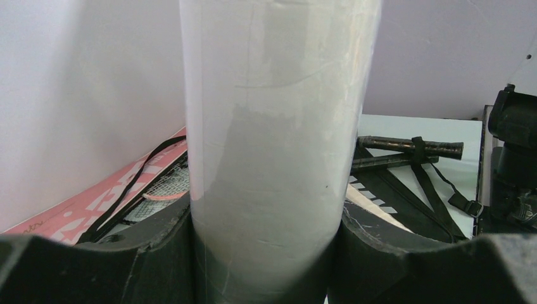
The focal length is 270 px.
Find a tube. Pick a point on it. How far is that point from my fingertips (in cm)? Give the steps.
Where the fingertips would meet: pixel (265, 185), depth: about 14.9 cm
Tube: pixel (278, 53), depth: about 6.3 cm
Ahead = object depth - fingertip depth = 6.3 - 14.9 = -8.6 cm
Right of the fingertips: about 0.4 cm
Down from the fingertips: about -4.0 cm
Distance = sqrt(ahead^2 + right^2 + down^2) = sqrt((-8.6)^2 + 0.4^2 + (-4.0)^2) = 9.5 cm
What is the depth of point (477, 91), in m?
0.646
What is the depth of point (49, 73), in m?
0.557
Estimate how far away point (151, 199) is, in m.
0.551
